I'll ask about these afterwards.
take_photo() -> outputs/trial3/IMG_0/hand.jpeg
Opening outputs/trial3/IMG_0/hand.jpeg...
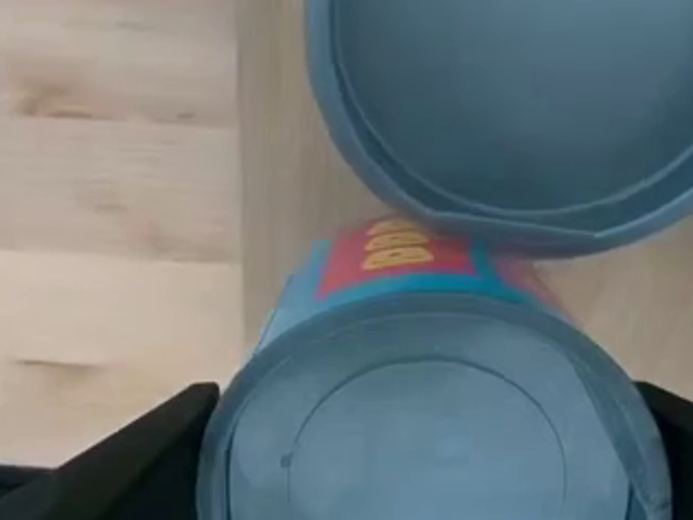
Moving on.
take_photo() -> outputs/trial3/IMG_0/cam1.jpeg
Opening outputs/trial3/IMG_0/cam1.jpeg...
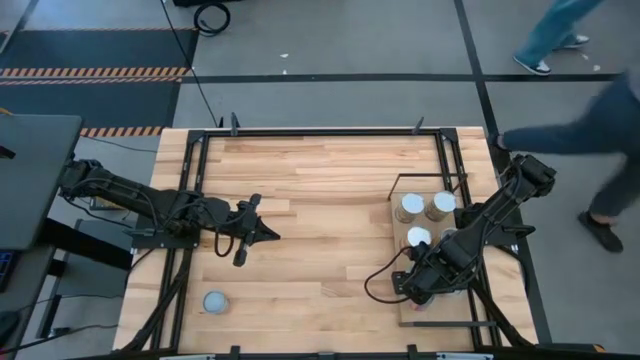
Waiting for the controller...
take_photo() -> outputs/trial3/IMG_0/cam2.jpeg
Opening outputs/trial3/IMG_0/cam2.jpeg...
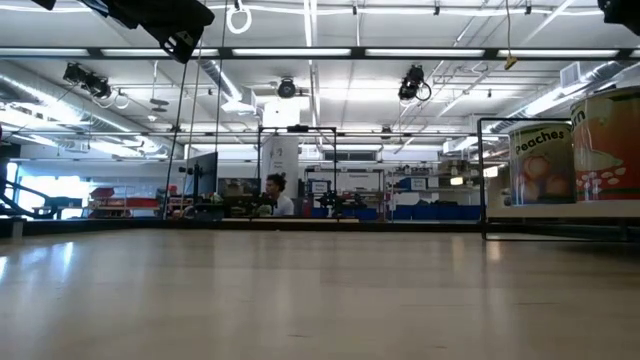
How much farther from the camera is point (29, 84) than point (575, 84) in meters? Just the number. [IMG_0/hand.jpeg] 0.112
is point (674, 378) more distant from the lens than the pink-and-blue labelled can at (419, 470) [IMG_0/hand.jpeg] Yes
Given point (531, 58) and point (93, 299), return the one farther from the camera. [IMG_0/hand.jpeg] point (93, 299)
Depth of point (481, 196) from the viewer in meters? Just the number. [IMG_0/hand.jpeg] 0.099
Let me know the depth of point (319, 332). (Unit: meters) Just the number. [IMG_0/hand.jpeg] 0.085
